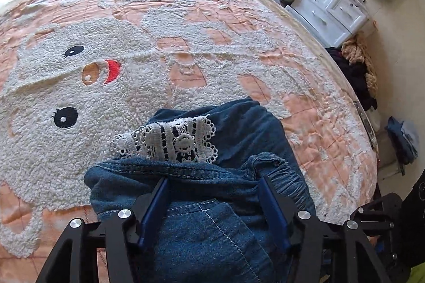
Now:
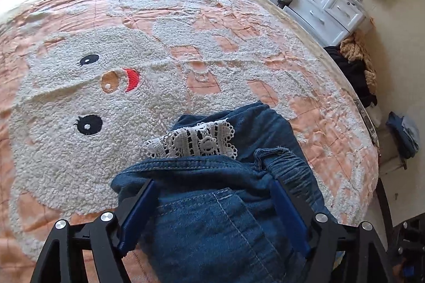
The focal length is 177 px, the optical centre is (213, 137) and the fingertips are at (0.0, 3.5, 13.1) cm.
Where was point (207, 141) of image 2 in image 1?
[184, 139]
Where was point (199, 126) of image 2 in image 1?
[176, 121]
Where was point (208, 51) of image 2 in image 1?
[198, 43]
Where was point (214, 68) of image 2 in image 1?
[202, 61]
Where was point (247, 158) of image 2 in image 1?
[230, 159]
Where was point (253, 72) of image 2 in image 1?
[245, 66]
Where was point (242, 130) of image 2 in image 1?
[225, 129]
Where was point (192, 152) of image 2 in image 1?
[165, 150]
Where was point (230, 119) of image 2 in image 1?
[211, 115]
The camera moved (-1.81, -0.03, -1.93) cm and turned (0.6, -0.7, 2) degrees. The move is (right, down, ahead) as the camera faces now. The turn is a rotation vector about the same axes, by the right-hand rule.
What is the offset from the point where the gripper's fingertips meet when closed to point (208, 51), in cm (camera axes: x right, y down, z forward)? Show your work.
Match in image 1: (198, 43)
Lens distortion: too large to triangulate
Depth by eye ≈ 26.4 cm
Right of the camera ≈ -0.7 cm
Down from the camera ≈ -14.1 cm
From the fingertips = (right, down, depth) - fingertips = (-0.7, -14.1, 26.4) - (0.0, 3.5, 13.1) = (-0.7, -17.6, 13.3) cm
If I closed now, would that point be between the fingertips? no
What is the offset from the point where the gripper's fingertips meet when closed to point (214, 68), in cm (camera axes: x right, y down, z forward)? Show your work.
Match in image 1: (202, 61)
Lens distortion: too large to triangulate
Depth by eye ≈ 24.8 cm
Right of the camera ≈ 0.2 cm
Down from the camera ≈ -10.2 cm
From the fingertips = (right, down, depth) - fingertips = (0.2, -10.2, 24.8) - (0.0, 3.5, 13.1) = (0.2, -13.7, 11.7) cm
If I closed now, would that point be between the fingertips? no
